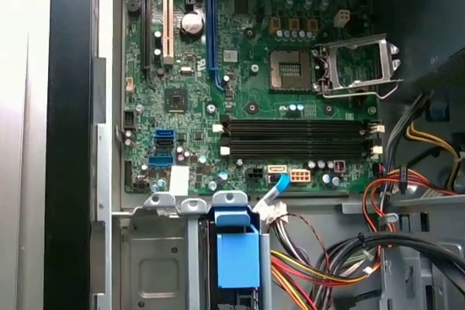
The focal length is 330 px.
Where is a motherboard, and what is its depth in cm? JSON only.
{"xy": [251, 80], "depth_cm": 31.6}
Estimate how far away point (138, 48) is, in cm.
30.9
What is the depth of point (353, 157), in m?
0.313
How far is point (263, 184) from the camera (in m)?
0.307
